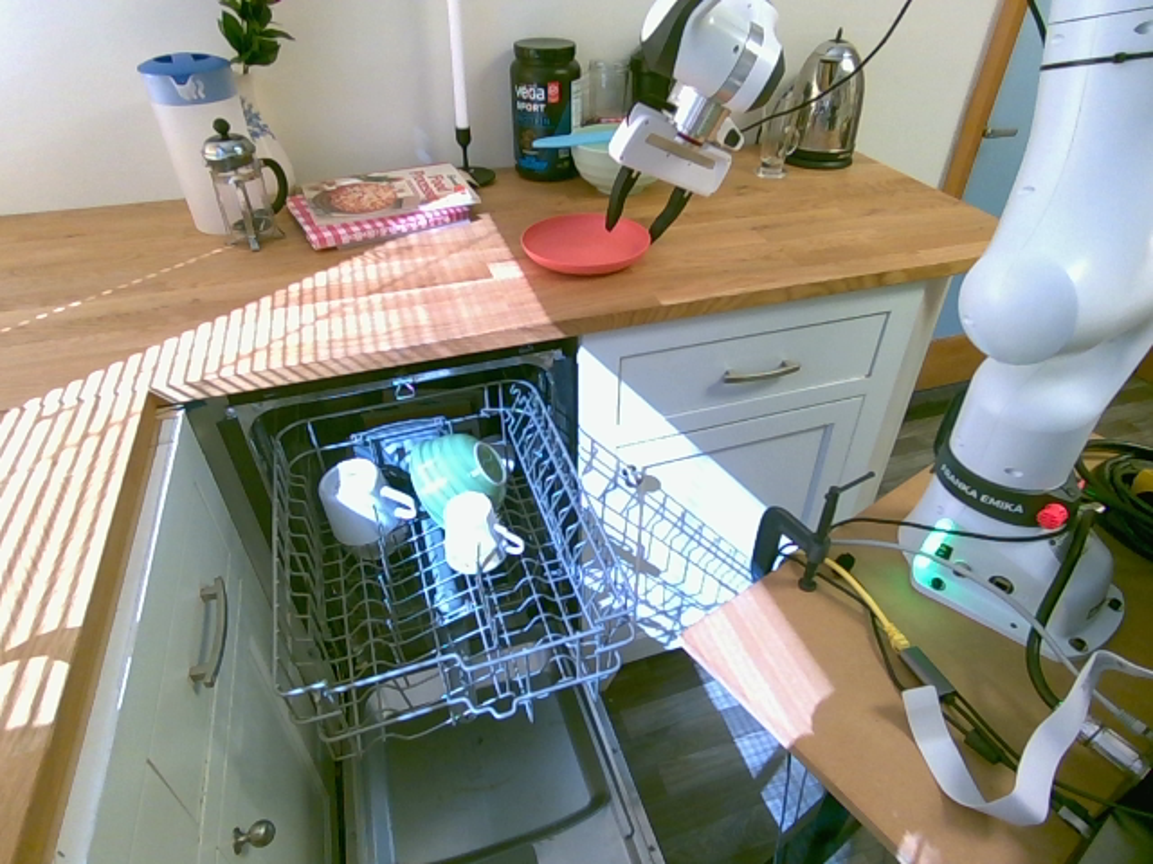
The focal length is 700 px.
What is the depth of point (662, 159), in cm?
98.9
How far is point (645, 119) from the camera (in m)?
0.936
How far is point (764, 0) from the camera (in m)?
0.875
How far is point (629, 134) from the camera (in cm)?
94.2
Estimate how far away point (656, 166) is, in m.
0.993
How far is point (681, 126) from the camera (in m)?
0.968
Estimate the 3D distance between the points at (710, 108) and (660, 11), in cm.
16.4
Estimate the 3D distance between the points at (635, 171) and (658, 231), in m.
0.121
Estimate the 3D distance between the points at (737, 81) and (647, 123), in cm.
14.0
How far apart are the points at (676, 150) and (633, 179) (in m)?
0.073
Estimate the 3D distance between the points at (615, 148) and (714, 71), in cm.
17.3
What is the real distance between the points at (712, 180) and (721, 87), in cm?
20.7
